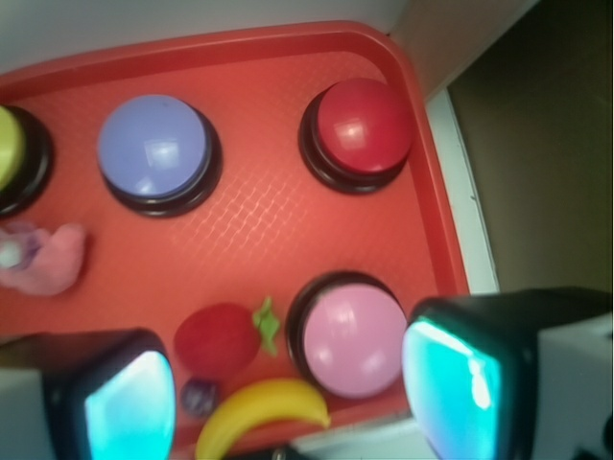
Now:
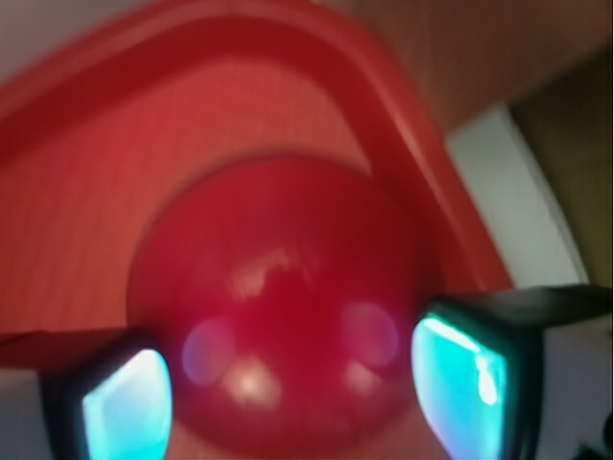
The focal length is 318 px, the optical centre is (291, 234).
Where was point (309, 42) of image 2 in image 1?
[388, 58]
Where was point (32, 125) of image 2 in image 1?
[276, 52]
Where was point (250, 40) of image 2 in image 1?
[366, 52]
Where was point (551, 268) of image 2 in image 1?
[465, 179]
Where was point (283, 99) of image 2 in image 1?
[371, 77]
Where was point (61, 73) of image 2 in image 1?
[299, 37]
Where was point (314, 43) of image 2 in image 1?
[390, 59]
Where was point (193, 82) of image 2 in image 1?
[340, 60]
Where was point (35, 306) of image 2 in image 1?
[255, 117]
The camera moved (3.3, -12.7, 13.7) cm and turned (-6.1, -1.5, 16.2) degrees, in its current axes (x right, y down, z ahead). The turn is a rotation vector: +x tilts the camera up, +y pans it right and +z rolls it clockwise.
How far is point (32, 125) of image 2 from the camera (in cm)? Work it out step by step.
In image 1: (276, 52)
Lens distortion: too large to triangulate
Depth: about 9.3 cm
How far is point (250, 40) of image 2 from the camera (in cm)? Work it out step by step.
In image 1: (366, 52)
Lens distortion: too large to triangulate
Depth: about 9.8 cm
